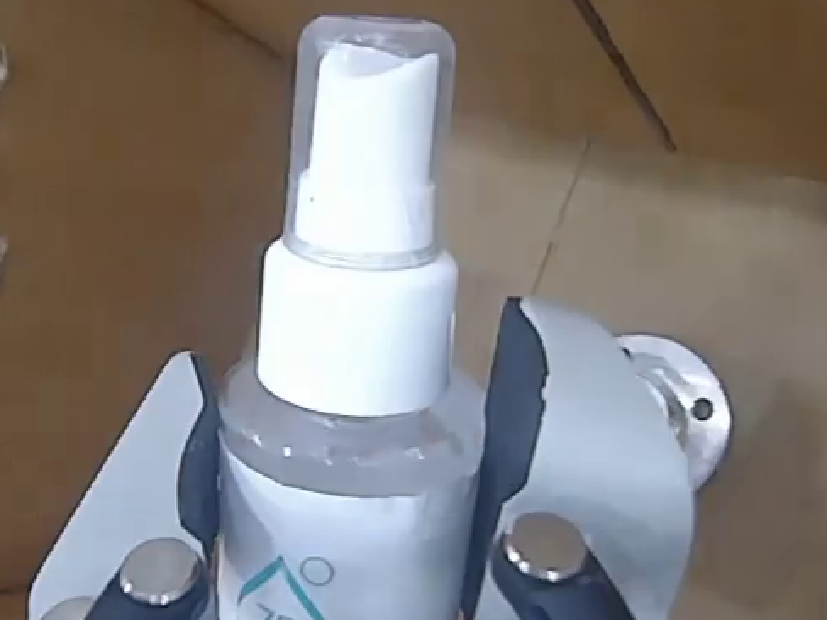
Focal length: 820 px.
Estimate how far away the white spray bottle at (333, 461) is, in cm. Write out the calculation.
True span ~ 3.4 cm
Opposite edges: (223, 459), (477, 464)
Span in the image = sqrt((477 - 223)**2 + (464 - 459)**2) = 254 px
Distance = focal length * true span / span in the image = 820 * 3.4 / 254 = 11.0 cm
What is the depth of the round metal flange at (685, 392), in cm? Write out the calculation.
True span ~ 4.3 cm
Opposite edges: (655, 335), (721, 460)
Span in the image = sqrt((721 - 655)**2 + (460 - 335)**2) = 141 px
Distance = focal length * true span / span in the image = 820 * 4.3 / 141 = 25.0 cm
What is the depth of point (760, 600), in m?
0.237
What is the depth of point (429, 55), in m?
0.095
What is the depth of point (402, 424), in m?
0.106
